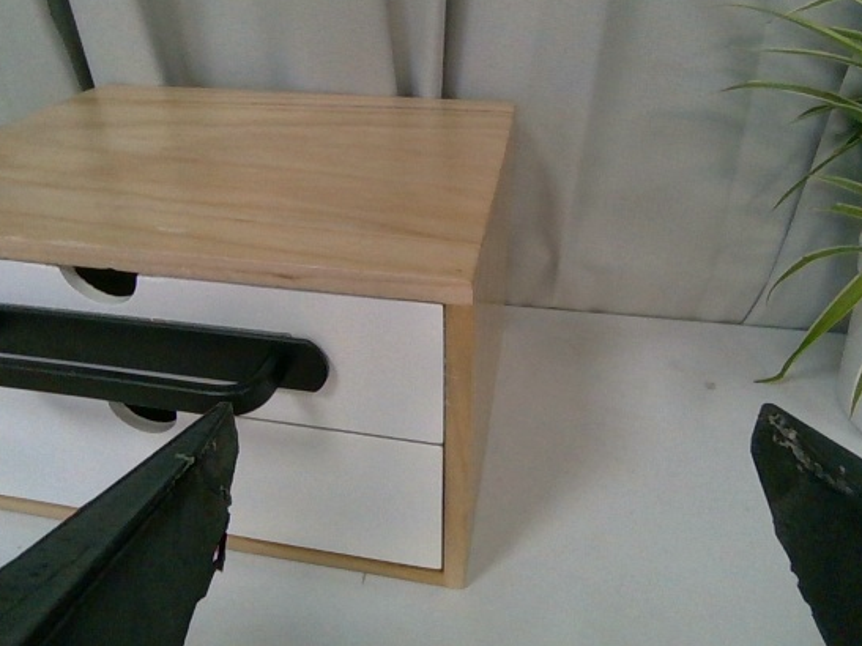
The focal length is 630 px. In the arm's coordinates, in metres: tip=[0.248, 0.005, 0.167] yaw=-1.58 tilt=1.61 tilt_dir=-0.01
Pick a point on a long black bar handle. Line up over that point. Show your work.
Long black bar handle: pixel (117, 352)
Spot straight below the gripper: (473, 638)
Error right in the image ≈ -0.159 m
Error up in the image ≈ 0.164 m
Image right, in the arm's axes = (cos(yaw), sin(yaw)) = (cos(-1.58), sin(-1.58)) = (-0.009, -1.000)
Image up, in the arm's axes = (-sin(yaw), cos(yaw)) = (1.000, -0.009)
Move = error right × image right + error up × image up = -0.159 × (-0.009, -1.000) + 0.164 × (1.000, -0.009) = (0.165, 0.158) m
New position = tip + move = (0.248, 0.005) + (0.165, 0.158) = (0.413, 0.163) m
Length of the move = √(0.165² + 0.158²) = 0.228 m
Lined up already (within 0.02 m)? 0.228 ≥ 0.02, so no
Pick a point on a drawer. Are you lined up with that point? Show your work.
Drawer: pixel (375, 341)
Spot straight below the gripper: (473, 638)
Error right in the image ≈ -0.034 m
Error up in the image ≈ 0.151 m
Image right, in the arm's axes = (cos(yaw), sin(yaw)) = (cos(-1.58), sin(-1.58)) = (-0.009, -1.000)
Image up, in the arm's axes = (-sin(yaw), cos(yaw)) = (1.000, -0.009)
Move = error right × image right + error up × image up = -0.034 × (-0.009, -1.000) + 0.151 × (1.000, -0.009) = (0.151, 0.033) m
New position = tip + move = (0.248, 0.005) + (0.151, 0.033) = (0.399, 0.038) m
Length of the move = √(0.151² + 0.033²) = 0.155 m
Lined up (within 0.02 m)? 0.155 ≥ 0.02, so no
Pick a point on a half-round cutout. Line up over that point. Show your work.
Half-round cutout: pixel (104, 281)
Spot straight below the gripper: (473, 638)
Error right in the image ≈ -0.169 m
Error up in the image ≈ 0.186 m
Image right, in the arm's axes = (cos(yaw), sin(yaw)) = (cos(-1.58), sin(-1.58)) = (-0.009, -1.000)
Image up, in the arm's axes = (-sin(yaw), cos(yaw)) = (1.000, -0.009)
Move = error right × image right + error up × image up = -0.169 × (-0.009, -1.000) + 0.186 × (1.000, -0.009) = (0.188, 0.167) m
New position = tip + move = (0.248, 0.005) + (0.188, 0.167) = (0.436, 0.172) m
Length of the move = √(0.188² + 0.167²) = 0.251 m
Lined up already (within 0.02 m)? 0.251 ≥ 0.02, so no
